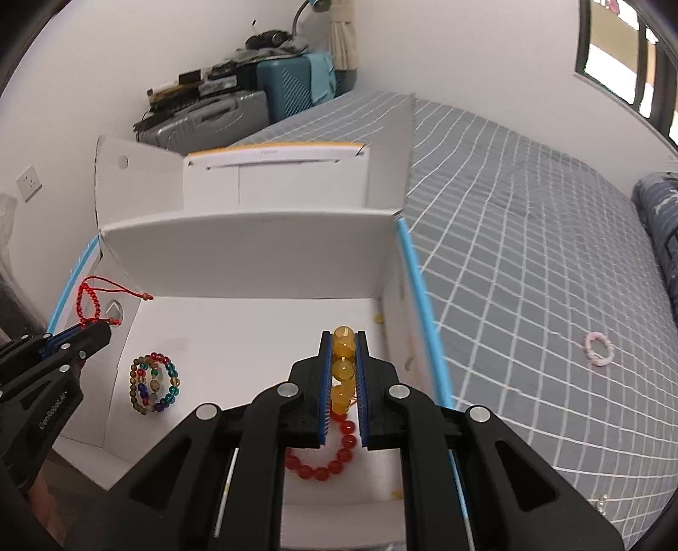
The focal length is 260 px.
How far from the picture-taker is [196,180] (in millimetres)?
401

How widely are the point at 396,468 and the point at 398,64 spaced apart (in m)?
1.316

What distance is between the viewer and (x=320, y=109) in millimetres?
845

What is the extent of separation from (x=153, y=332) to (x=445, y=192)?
1.891ft

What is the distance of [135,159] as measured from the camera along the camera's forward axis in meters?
0.250

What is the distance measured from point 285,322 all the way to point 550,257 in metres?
0.483

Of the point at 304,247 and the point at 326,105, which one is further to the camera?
the point at 326,105

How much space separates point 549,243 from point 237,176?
0.628 meters

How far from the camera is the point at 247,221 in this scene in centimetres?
21.6

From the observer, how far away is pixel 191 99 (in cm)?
61.0

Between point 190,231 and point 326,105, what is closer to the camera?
point 190,231

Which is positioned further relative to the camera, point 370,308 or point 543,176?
point 543,176

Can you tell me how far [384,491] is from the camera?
0.167m

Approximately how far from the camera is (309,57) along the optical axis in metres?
0.778

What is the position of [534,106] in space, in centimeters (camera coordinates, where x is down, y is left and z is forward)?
(-68.1, -75.9, 67.1)

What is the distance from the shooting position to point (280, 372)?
0.790 feet

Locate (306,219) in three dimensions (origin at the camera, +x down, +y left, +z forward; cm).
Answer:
(-4.9, 3.4, 22.0)
